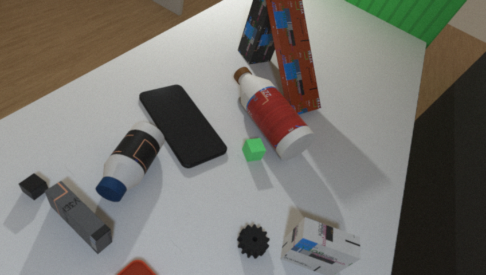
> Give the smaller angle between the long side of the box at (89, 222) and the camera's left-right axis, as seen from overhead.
Approx. 36 degrees
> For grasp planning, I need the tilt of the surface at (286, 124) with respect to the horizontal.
Approx. 31 degrees
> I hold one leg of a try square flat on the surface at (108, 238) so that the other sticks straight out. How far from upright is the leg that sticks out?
Approx. 90 degrees
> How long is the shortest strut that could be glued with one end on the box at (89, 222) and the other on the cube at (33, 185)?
Approx. 18 mm
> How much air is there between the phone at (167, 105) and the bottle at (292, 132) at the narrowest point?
Approx. 63 mm
